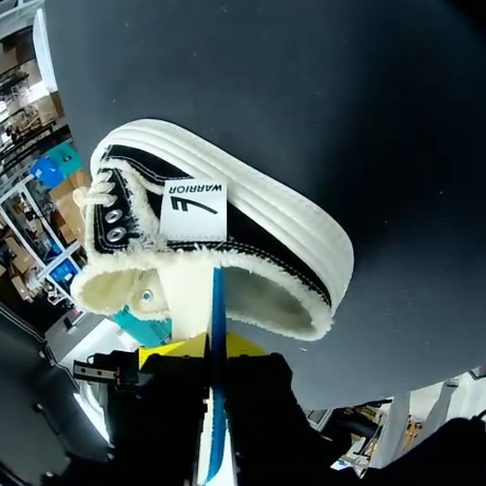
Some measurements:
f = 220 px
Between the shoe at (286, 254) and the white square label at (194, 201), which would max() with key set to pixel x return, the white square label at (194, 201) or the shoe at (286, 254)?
The shoe

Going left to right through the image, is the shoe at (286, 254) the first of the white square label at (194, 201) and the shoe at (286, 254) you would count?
No

